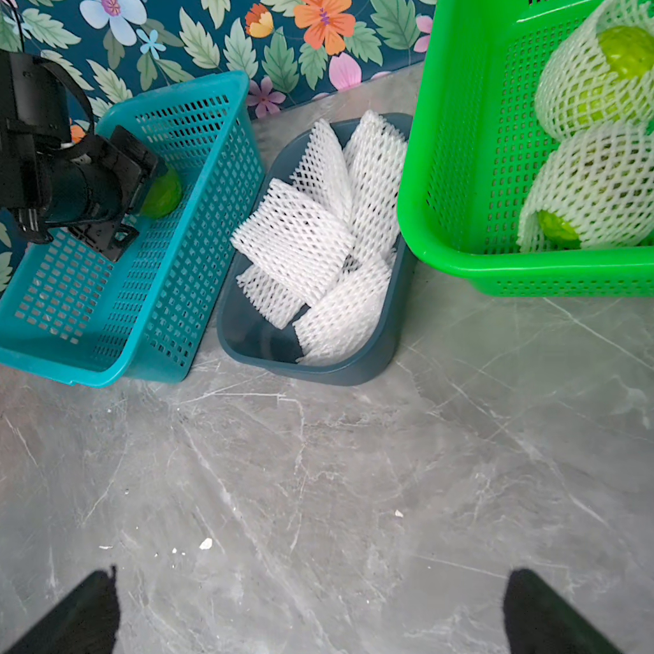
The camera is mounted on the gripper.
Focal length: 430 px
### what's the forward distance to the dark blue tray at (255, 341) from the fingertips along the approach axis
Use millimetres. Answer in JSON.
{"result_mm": 323}

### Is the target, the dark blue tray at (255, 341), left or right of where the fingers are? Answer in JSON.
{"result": "left"}

